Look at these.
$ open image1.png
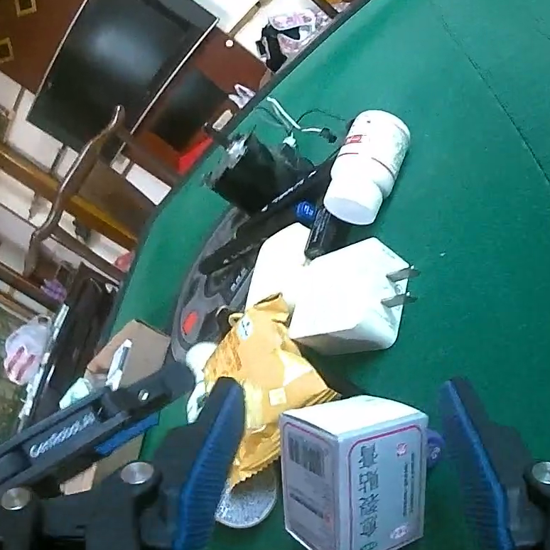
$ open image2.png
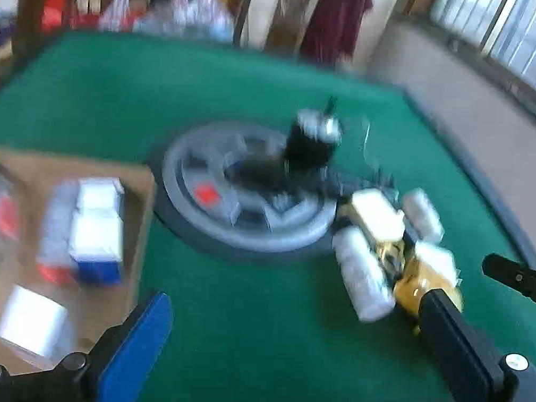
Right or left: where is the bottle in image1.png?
right
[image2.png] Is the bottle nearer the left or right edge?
right
